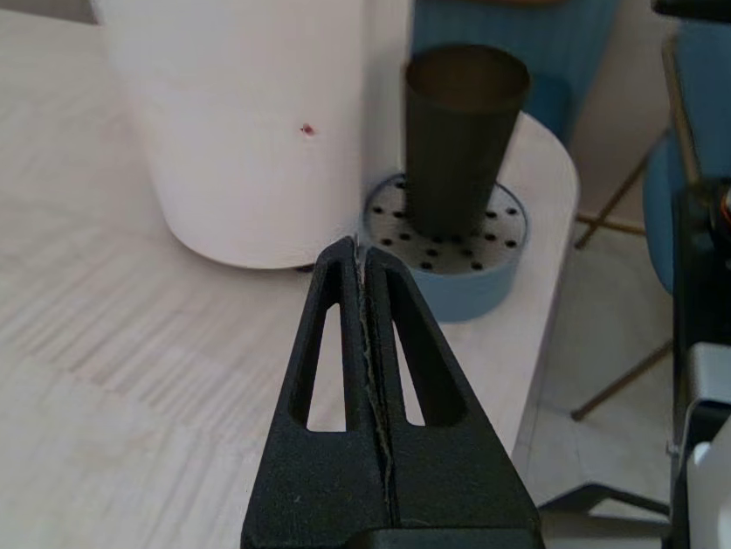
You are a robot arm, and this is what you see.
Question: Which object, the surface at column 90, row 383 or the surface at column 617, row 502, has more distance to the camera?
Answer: surface at column 617, row 502

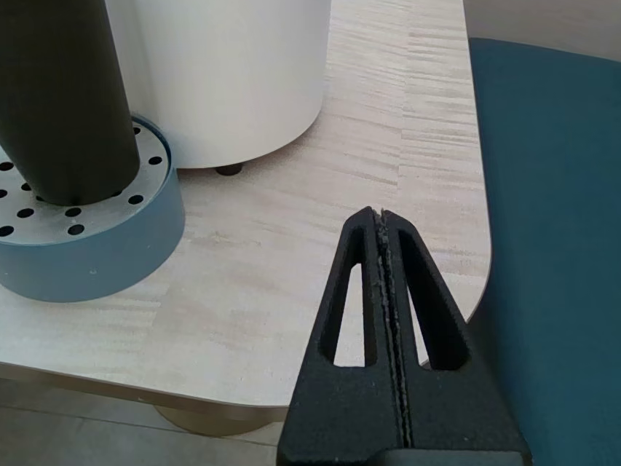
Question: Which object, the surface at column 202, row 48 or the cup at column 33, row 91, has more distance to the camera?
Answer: surface at column 202, row 48

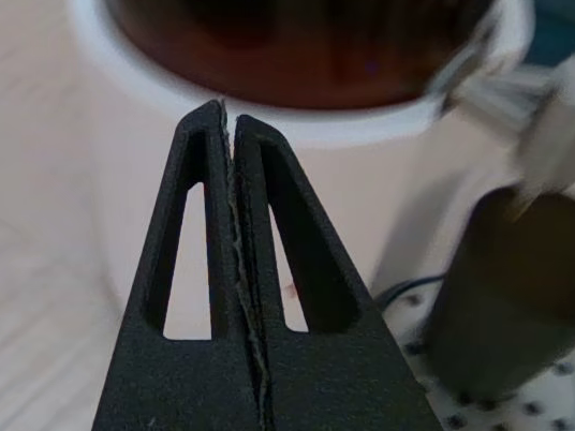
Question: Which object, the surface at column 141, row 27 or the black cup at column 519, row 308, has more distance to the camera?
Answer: black cup at column 519, row 308

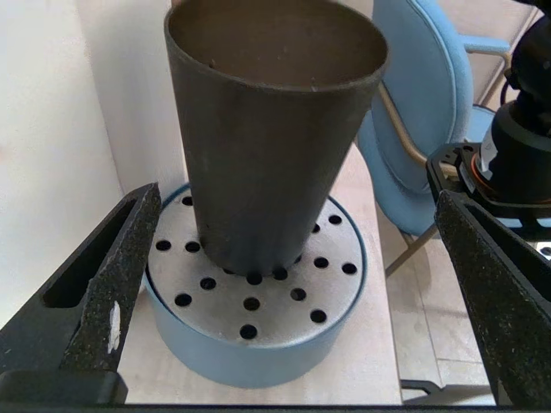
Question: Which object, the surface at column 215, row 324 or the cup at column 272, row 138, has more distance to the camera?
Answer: surface at column 215, row 324

